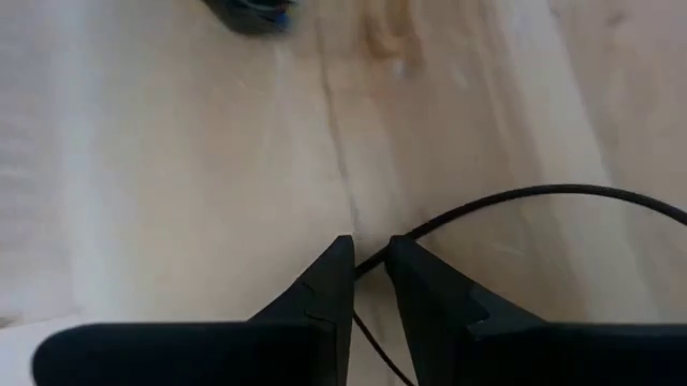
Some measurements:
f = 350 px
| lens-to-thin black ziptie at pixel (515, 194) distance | 96 mm |
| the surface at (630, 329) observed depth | 36 mm |
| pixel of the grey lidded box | no grey lidded box in view |
